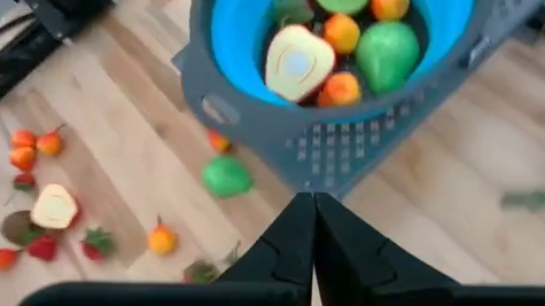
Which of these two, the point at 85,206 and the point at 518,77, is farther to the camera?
the point at 85,206

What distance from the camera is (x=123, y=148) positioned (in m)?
0.523

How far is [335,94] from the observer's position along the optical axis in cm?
27.3

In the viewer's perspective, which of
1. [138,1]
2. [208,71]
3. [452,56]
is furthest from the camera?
[138,1]

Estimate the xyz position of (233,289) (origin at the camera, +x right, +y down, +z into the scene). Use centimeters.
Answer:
(-0.4, 1.3, 3.6)

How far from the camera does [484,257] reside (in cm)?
35.5

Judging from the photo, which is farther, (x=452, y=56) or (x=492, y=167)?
(x=492, y=167)

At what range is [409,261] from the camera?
0.214ft

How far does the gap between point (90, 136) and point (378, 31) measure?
44.2 centimetres

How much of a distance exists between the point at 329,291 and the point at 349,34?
24.4cm

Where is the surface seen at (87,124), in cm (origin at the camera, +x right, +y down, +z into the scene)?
(-27.5, -4.3, 55.8)

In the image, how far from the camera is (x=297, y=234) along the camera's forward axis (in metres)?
0.077

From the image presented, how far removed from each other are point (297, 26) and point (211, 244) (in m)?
0.267

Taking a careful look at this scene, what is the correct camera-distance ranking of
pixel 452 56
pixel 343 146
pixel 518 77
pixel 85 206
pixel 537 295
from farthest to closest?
pixel 85 206 → pixel 518 77 → pixel 343 146 → pixel 452 56 → pixel 537 295

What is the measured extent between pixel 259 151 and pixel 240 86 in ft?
0.255

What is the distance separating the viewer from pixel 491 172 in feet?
1.244

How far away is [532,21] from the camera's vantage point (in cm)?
41.0

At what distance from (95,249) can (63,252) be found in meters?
0.075

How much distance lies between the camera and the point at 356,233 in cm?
7.7

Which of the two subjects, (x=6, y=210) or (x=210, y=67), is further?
(x=6, y=210)

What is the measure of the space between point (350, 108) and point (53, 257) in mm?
458

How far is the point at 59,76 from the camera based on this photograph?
0.613 meters

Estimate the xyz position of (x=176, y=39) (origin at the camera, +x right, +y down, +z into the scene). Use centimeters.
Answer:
(-14.8, -17.5, 57.0)
